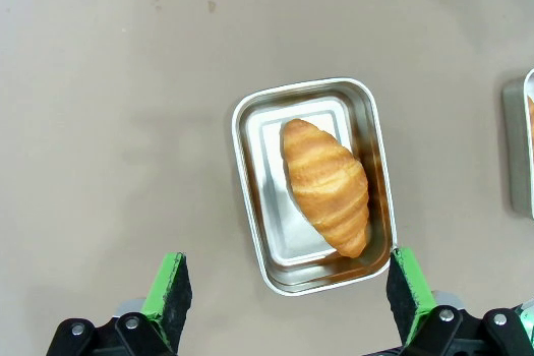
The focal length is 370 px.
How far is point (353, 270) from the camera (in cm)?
34.9
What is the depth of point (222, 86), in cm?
35.5
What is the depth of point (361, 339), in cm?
39.0
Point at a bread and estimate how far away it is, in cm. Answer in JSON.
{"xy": [328, 178], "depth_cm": 32.0}
